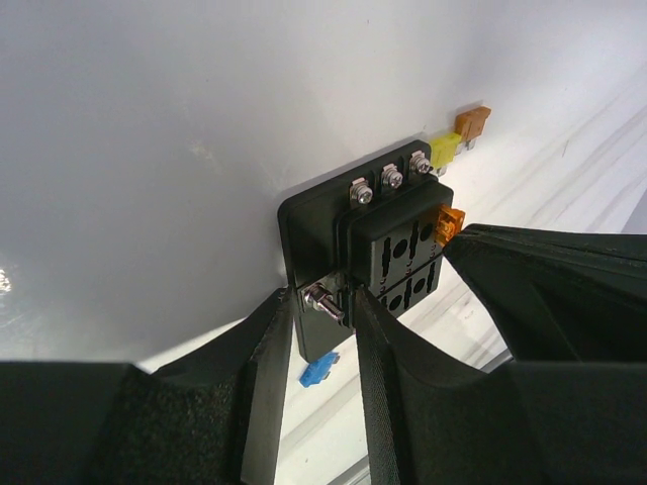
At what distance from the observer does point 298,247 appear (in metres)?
0.136

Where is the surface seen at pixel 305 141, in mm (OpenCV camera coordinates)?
(-5, -31, 120)

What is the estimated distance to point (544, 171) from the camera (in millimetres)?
251

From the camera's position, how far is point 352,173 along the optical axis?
13.8cm

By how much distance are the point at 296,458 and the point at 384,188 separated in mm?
174

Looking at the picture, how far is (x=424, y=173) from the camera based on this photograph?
157 mm

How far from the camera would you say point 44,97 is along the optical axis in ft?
0.248

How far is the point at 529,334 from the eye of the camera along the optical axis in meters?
0.142

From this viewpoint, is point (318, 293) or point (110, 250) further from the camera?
point (318, 293)

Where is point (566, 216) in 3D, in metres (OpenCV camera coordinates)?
(0.205, -0.023, 0.331)

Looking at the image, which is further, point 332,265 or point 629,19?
point 629,19

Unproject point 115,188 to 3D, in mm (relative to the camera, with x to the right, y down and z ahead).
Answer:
(-49, -13, 92)

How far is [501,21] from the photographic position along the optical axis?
0.488 feet

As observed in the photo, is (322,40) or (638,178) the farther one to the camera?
(638,178)

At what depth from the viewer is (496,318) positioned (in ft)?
0.496

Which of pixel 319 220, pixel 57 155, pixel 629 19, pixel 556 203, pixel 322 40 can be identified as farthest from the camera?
pixel 556 203

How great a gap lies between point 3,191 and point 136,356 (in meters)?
0.062

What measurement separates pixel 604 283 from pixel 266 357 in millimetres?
97

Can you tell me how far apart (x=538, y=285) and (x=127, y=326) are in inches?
5.09

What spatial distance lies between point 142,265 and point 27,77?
0.050 meters

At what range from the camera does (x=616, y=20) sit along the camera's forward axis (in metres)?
0.208

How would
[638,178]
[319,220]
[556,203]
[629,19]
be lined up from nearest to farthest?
1. [319,220]
2. [629,19]
3. [556,203]
4. [638,178]

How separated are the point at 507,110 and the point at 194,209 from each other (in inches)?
6.06
